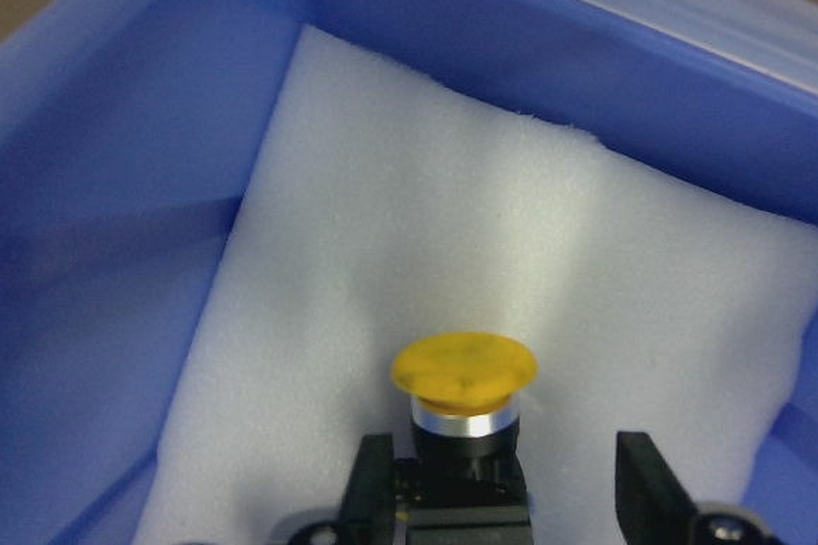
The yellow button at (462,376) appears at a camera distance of 17.2 cm.
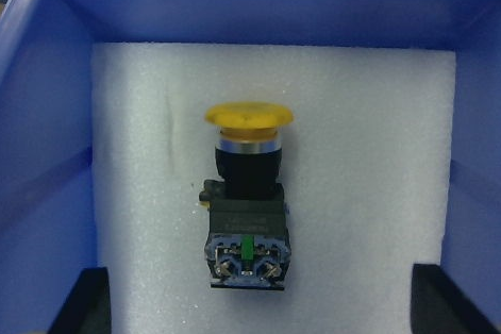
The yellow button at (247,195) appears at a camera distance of 21.4 cm.
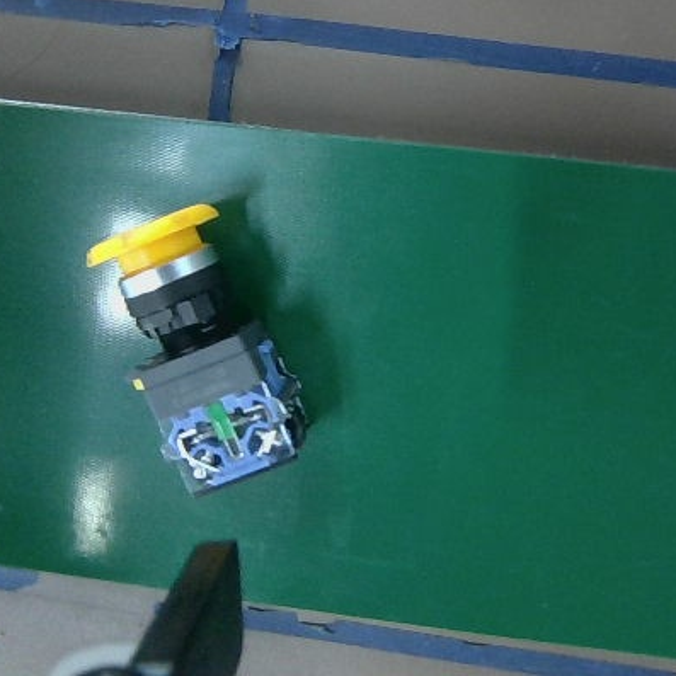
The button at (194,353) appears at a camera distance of 23.0 cm.
